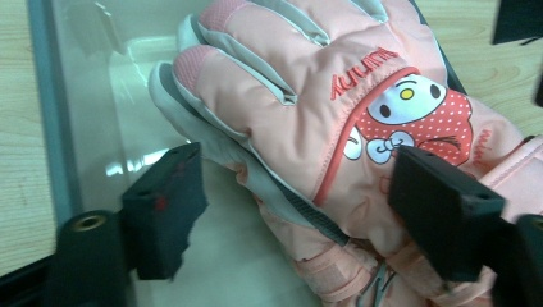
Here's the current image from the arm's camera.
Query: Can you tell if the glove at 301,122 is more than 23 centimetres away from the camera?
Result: nope
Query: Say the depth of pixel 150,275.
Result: 6.7 centimetres
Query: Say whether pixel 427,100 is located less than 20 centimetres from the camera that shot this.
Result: yep
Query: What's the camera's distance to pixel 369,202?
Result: 9.8 centimetres
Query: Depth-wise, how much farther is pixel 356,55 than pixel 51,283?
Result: 5.4 centimetres
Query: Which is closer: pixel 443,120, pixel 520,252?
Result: pixel 520,252
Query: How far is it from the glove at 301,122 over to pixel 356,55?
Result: 3.2 centimetres
